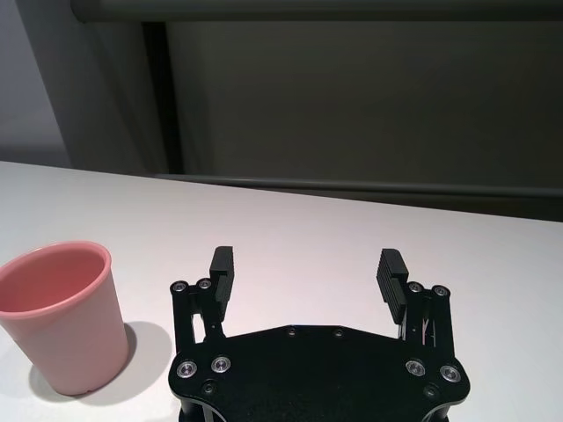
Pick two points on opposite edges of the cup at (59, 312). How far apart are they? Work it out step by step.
Physical size ~ 10.0 cm
Edge pixels: (46, 246), (77, 394)
Size in pixels = sqrt((77 - 46)**2 + (394 - 246)**2) = 151 px
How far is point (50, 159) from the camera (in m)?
0.625
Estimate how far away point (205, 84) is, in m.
0.875
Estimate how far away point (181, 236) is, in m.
0.391
